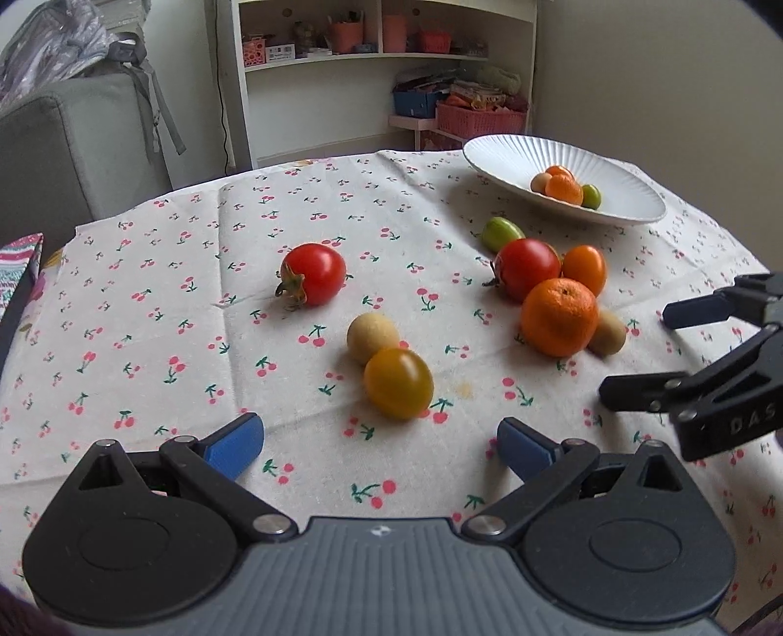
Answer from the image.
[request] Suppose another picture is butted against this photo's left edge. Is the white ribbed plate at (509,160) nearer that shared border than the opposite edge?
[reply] no
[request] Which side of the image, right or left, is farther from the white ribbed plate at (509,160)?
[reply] left
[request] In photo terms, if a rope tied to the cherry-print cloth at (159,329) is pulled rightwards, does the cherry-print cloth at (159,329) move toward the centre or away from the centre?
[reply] toward the centre
